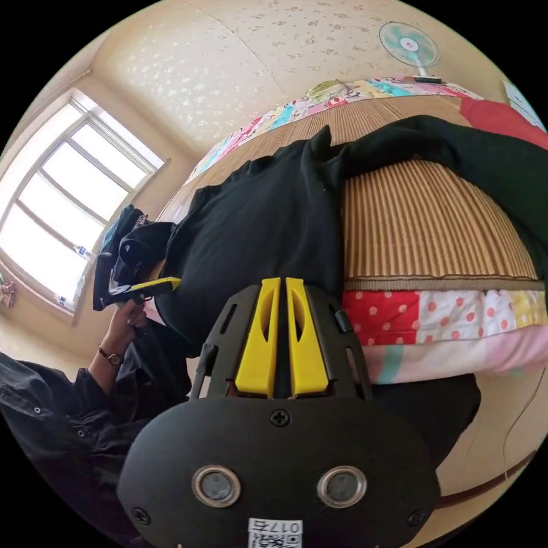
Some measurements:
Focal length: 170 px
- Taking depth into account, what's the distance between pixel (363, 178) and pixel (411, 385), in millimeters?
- 310 millimeters
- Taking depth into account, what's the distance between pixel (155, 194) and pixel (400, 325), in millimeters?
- 2319 millimeters
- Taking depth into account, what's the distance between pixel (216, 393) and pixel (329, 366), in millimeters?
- 46 millimeters
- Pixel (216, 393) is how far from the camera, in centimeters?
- 5.2 centimeters
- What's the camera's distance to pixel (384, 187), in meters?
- 0.218 meters
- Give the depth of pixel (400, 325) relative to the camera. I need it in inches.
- 5.6 inches
